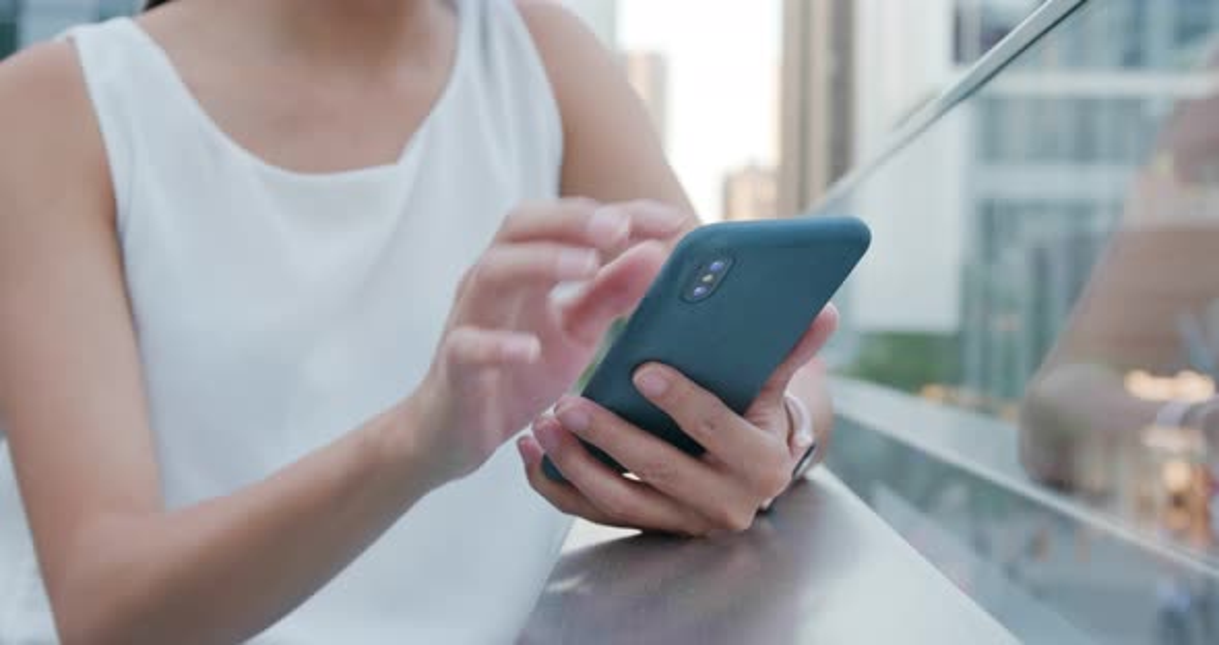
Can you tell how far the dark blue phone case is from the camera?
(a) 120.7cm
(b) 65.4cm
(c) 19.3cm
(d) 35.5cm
(b) 65.4cm
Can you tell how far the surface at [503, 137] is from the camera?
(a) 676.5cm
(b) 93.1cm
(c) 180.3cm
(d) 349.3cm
(b) 93.1cm
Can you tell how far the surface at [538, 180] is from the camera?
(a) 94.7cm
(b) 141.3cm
(a) 94.7cm
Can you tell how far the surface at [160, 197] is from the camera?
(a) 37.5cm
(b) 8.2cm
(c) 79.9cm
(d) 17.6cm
(c) 79.9cm
